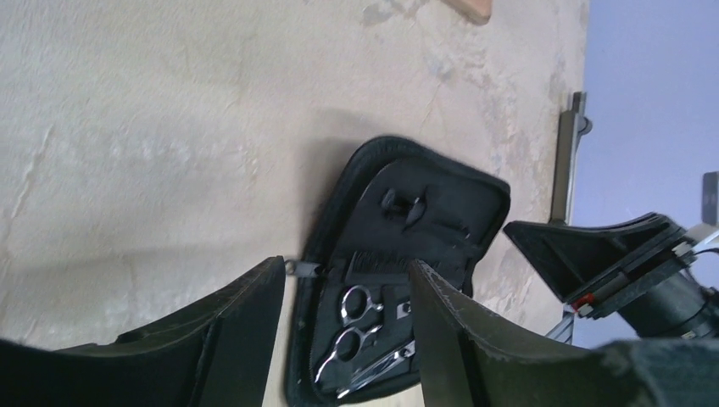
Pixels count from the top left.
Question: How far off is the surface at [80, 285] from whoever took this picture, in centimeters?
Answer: 14.6 cm

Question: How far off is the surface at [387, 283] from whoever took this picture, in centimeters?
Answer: 27.8 cm

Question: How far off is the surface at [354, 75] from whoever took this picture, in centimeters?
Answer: 24.7 cm

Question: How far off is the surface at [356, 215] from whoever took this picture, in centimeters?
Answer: 23.1 cm

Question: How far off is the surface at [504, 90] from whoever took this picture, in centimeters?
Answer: 42.0 cm

